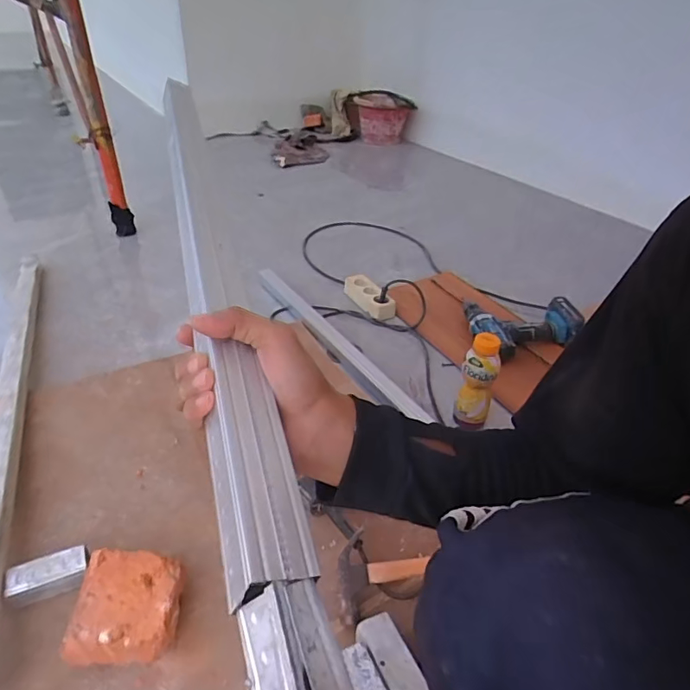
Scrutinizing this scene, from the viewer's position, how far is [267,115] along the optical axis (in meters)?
2.599

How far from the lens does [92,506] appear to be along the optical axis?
681mm

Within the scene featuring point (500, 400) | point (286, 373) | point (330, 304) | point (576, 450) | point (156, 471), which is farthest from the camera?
point (330, 304)

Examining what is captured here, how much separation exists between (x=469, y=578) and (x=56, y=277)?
4.354 feet

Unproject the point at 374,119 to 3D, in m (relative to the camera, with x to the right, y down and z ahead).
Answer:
(0.149, -1.129, 2.431)

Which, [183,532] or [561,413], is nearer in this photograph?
[561,413]

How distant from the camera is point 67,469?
73.5cm

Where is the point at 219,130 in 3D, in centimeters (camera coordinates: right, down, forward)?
(-68.2, -116.1, 263.1)

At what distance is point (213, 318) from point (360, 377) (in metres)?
0.626

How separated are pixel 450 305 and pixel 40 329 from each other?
921mm

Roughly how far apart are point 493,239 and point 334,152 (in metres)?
1.130

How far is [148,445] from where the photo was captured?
2.543 feet

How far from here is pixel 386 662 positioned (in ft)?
1.660

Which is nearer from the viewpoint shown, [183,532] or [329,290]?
[183,532]

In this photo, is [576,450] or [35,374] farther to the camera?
[35,374]

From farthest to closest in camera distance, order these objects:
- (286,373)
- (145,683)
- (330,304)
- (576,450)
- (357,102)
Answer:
1. (357,102)
2. (330,304)
3. (145,683)
4. (576,450)
5. (286,373)

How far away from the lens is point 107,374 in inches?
37.30

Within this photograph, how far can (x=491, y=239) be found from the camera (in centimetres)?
155.6

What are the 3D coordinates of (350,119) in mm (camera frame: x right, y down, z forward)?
(29, -1172, 2523)

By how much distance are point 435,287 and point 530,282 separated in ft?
1.311

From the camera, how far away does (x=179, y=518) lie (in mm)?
693

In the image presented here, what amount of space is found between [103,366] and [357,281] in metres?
0.593

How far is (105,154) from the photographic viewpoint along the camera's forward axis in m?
1.355
